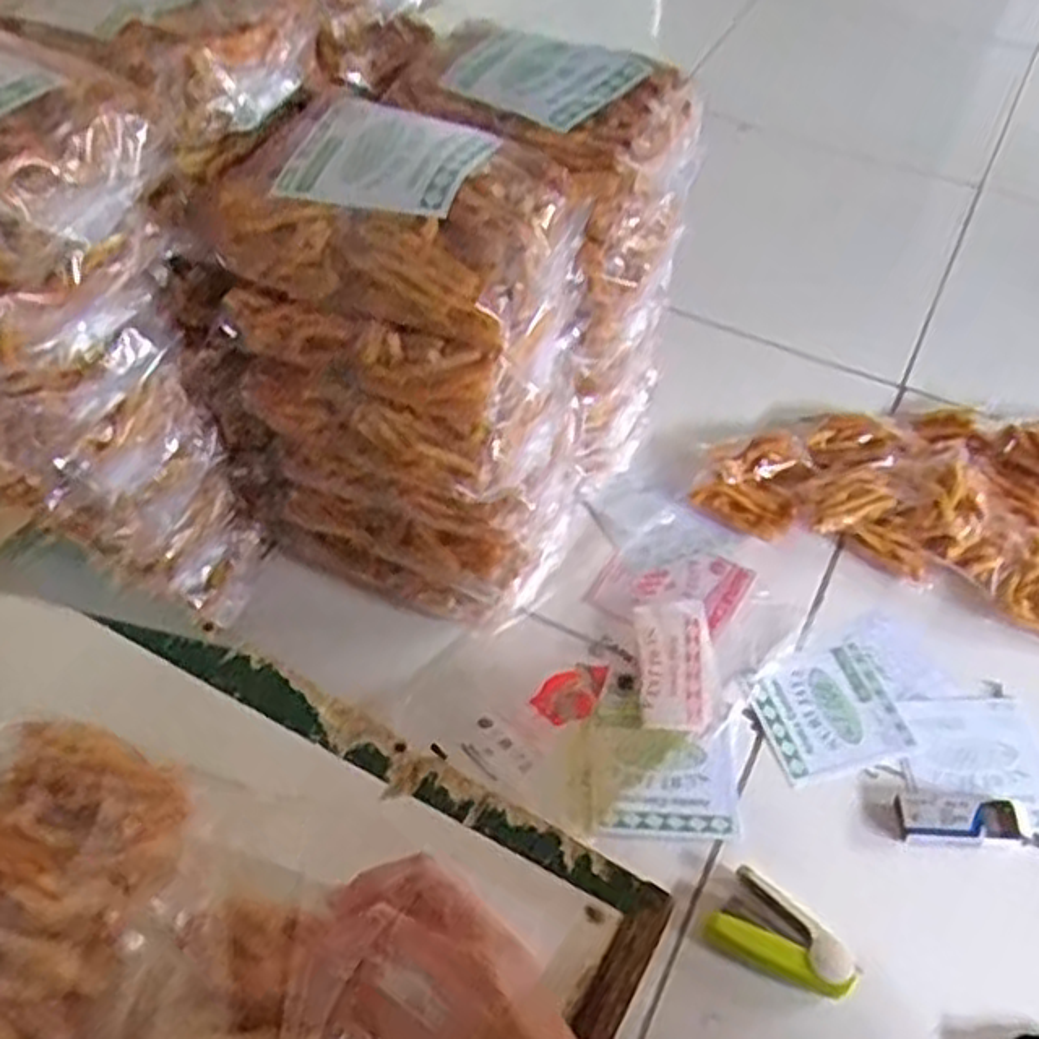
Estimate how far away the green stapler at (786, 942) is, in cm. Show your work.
Opposite edges: (712, 910), (848, 993)
Physical size ≈ 9.3 cm
Size in the image = √((848 - 712)² + (993 - 910)²) = 159 px
Focal length ≈ 1010 px
Distance = focal length × physical size / size in the image = 1010 × 9.3 / 159 = 59.1 cm
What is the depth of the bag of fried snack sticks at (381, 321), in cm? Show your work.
Opposite edges: (395, 108), (395, 603)
Physical size ≈ 32.3 cm
Size in the image = 603 - 108 = 495 px
Distance = focal length × physical size / size in the image = 1010 × 32.3 / 495 = 65.9 cm
